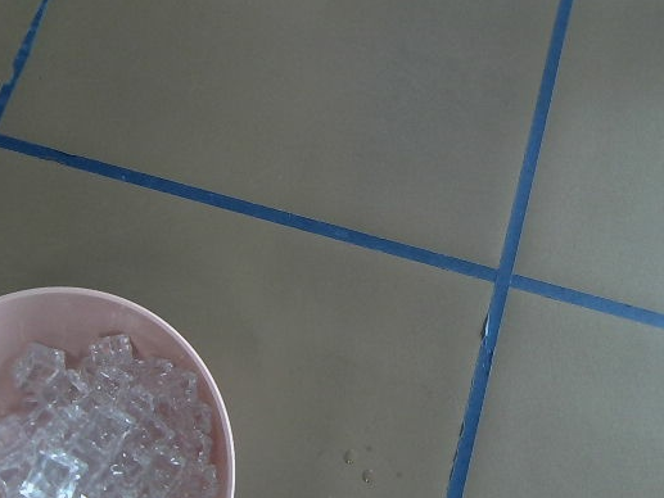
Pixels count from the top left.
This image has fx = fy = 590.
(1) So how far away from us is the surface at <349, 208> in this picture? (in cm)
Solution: 43.8 cm
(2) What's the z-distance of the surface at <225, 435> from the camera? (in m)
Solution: 0.319 m
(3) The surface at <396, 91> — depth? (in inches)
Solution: 18.1 in
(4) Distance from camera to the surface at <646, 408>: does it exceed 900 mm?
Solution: No
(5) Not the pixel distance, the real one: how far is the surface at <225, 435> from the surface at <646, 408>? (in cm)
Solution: 28.5 cm
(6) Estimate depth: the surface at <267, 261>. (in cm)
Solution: 43.0 cm
